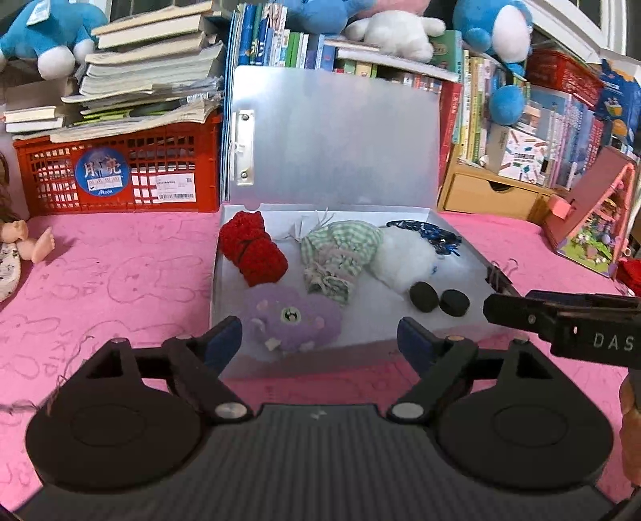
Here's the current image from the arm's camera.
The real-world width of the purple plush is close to 2.9 inches.
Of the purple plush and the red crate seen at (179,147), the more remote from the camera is the red crate.
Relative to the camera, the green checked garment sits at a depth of 11.3 inches.
